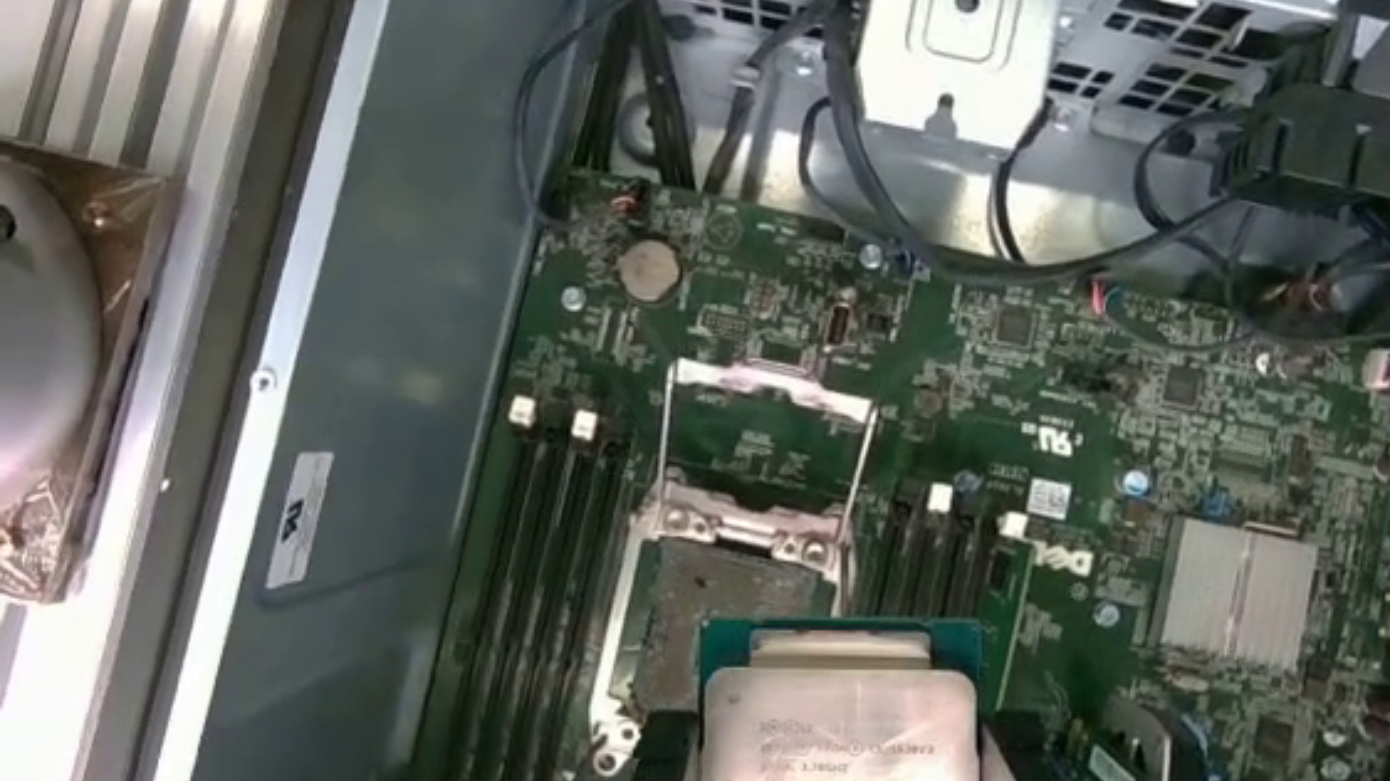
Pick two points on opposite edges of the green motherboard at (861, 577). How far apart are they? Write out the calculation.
Physical size ≈ 29.9 cm
Opposite edges: (476, 493), (1370, 689)
Size in the image = sqrt((1370 - 476)^2 + (689 - 493)^2) = 915 px
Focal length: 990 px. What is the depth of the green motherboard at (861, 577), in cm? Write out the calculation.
Depth = focal length * physical size / size in the image = 990 * 29.9 / 915 = 32.4 cm
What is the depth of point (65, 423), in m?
0.338
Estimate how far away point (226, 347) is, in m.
0.179
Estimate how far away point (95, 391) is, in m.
0.345
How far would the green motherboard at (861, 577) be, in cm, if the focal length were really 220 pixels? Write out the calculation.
Depth = focal length * physical size / size in the image = 220 * 29.9 / 915 = 7.2 cm
